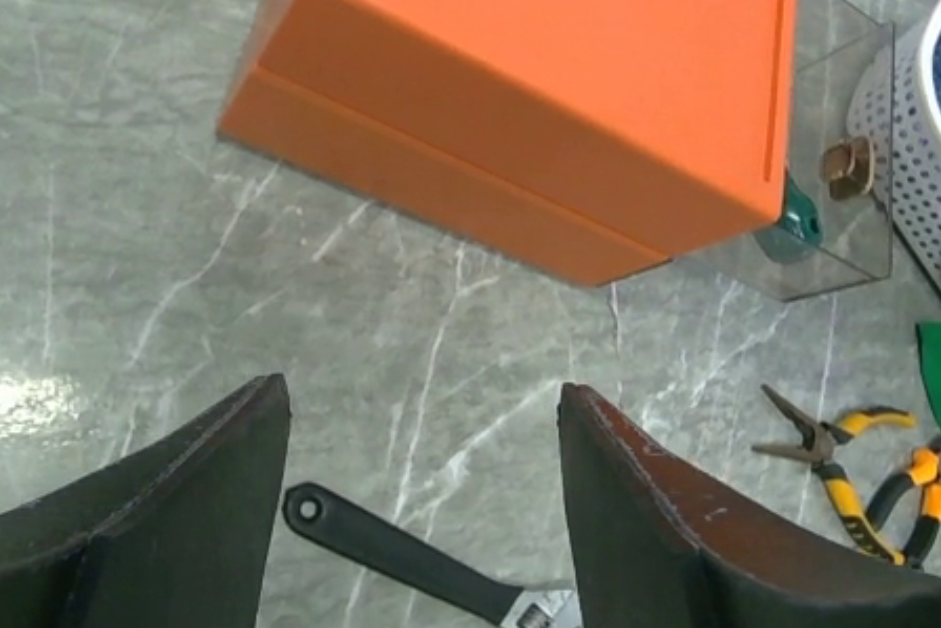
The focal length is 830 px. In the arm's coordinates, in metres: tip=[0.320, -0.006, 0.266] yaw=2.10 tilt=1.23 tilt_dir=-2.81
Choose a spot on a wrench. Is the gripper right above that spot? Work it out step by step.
Wrench: pixel (538, 620)
Where the gripper would land: (170, 484)
Offset right in the image ≈ 0.191 m
Offset up in the image ≈ -0.061 m
Image right, in the arm's axes = (cos(yaw), sin(yaw)) = (cos(2.10), sin(2.10)) = (-0.505, 0.863)
Image up, in the arm's axes = (-sin(yaw), cos(yaw)) = (-0.863, -0.505)
Move = offset right × image right + offset up × image up = 0.191 × (-0.505, 0.863) + (-0.061) × (-0.863, -0.505) = (-0.044, 0.196) m
New position = tip + move = (0.320, -0.006) + (-0.044, 0.196) = (0.276, 0.190) m
Length of the move = √((-0.044)² + 0.196²) = 0.201 m
Lined up (within 0.02 m)? 0.201 ≥ 0.02, so no
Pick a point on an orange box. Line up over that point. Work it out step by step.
Orange box: pixel (521, 34)
Where the gripper would land: (170, 484)
Offset right in the image ≈ 0.088 m
Offset up in the image ≈ 0.168 m
Image right, in the arm's axes = (cos(yaw), sin(yaw)) = (cos(2.10), sin(2.10)) = (-0.505, 0.863)
Image up, in the arm's axes = (-sin(yaw), cos(yaw)) = (-0.863, -0.505)
Move = offset right × image right + offset up × image up = 0.088 × (-0.505, 0.863) + 0.168 × (-0.863, -0.505) = (-0.189, -0.009) m
New position = tip + move = (0.320, -0.006) + (-0.189, -0.009) = (0.131, -0.015) m
Length of the move = √((-0.189)² + (-0.009)²) = 0.189 m
Lined up before moving (within 0.02 m)? 0.189 ≥ 0.02, so no
